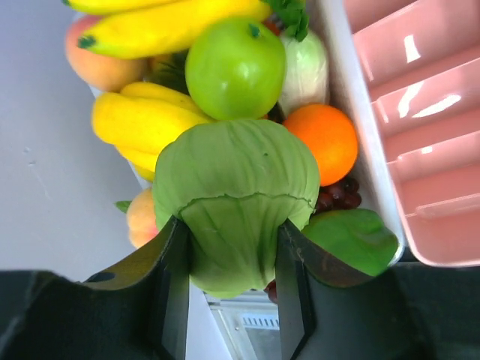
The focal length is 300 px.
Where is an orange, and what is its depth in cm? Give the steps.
Pixel: (322, 142)
Endpoints: (306, 105), (348, 171)
Size in pixels = √((348 − 306)² + (171 − 105)²) = 78 px
Real size ≈ 7.0 cm
Distance = focal length × real size / size in pixels = 300 × 7.0 / 78 = 26.9 cm
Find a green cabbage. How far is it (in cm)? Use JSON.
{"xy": [236, 172], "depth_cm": 12.4}
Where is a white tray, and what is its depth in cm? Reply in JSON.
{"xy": [359, 112], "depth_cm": 24.0}
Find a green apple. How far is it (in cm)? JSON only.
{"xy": [235, 67], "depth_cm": 20.7}
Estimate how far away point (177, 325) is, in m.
0.10
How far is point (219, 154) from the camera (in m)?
0.13
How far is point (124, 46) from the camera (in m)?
0.22
